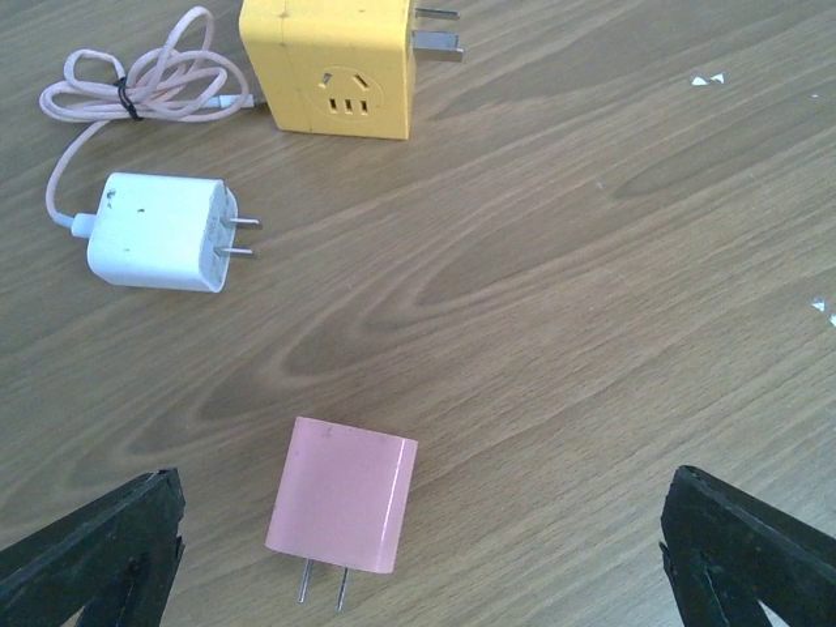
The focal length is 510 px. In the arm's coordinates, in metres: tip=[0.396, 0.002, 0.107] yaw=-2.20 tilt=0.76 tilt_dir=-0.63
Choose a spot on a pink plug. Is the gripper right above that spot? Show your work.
Pink plug: at (344, 489)
Where the gripper would land: (421, 495)
Error right in the picture ~ -0.025 m
Error up in the picture ~ 0.003 m
Picture right, in the arm's axes = (cos(yaw), sin(yaw)) = (cos(-2.20), sin(-2.20)) = (-0.589, -0.808)
Picture up, in the arm's axes = (-sin(yaw), cos(yaw)) = (0.808, -0.589)
Move = error right * picture right + error up * picture up = -0.025 * (-0.589, -0.808) + 0.003 * (0.808, -0.589) = (0.017, 0.018) m
Goal = tip + move = (0.396, 0.002) + (0.017, 0.018) = (0.413, 0.020) m
Length of the move = sqrt(0.017**2 + 0.018**2) = 0.025 m
Lined up (within 0.02 m)? 0.025 >= 0.02, so no
